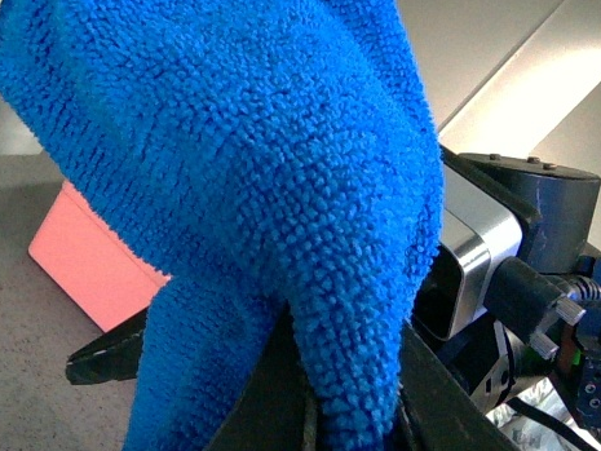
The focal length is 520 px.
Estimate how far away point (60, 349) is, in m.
0.492
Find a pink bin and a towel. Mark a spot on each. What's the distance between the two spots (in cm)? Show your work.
Pink bin: at (74, 247), depth: about 54.7 cm
Towel: at (200, 51), depth: about 9.2 cm
Gap across the image: about 22.4 cm
Depth gap = 54.7 - 9.2 = 45.5 cm
Distance = sqrt(gap across the image^2 + depth gap^2) = sqrt(22.4^2 + 45.5^2) = 50.7 cm
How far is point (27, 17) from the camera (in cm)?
9.7
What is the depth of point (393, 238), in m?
0.077
